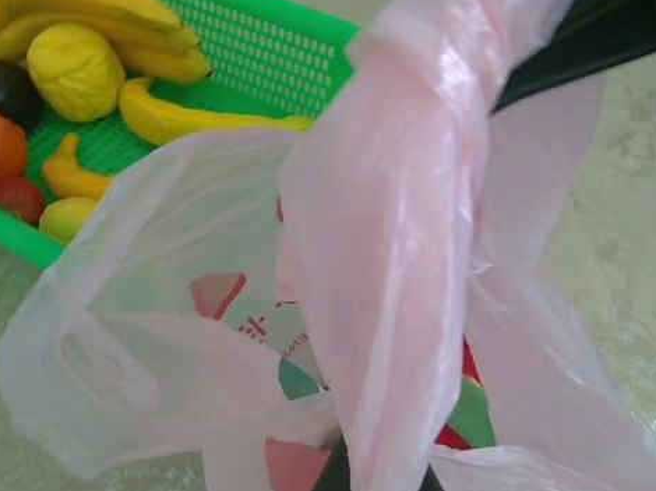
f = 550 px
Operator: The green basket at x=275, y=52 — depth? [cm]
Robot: 43.3 centimetres
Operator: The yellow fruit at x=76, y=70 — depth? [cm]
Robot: 41.3 centimetres
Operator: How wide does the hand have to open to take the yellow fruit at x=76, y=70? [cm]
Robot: 6.4 centimetres
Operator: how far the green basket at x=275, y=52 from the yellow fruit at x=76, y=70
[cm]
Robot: 15.3 centimetres
